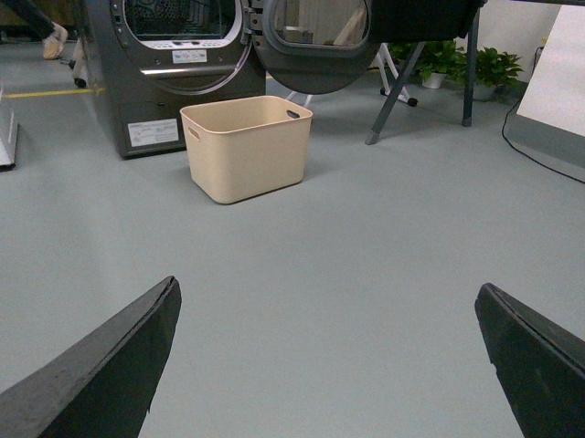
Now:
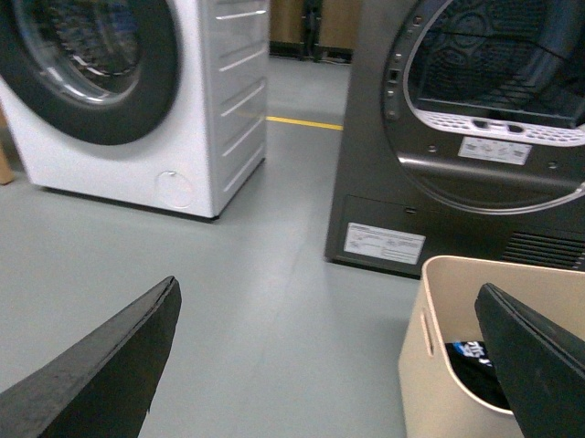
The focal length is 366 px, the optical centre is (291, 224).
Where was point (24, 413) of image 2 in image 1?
on the gripper
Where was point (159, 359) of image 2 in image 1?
on the gripper
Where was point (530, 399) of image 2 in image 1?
on the gripper
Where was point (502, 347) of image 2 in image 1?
on the gripper
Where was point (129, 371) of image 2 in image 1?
on the gripper
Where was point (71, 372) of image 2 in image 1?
on the gripper
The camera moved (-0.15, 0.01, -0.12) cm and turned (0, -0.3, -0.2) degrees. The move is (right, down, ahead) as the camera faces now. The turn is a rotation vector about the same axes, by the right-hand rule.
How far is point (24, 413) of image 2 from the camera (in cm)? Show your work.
In image 1: it moves with the camera, so can't triangulate
Depth by eye ≈ 5.7 cm
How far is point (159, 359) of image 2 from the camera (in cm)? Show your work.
In image 1: it moves with the camera, so can't triangulate
Depth by eye ≈ 8.7 cm
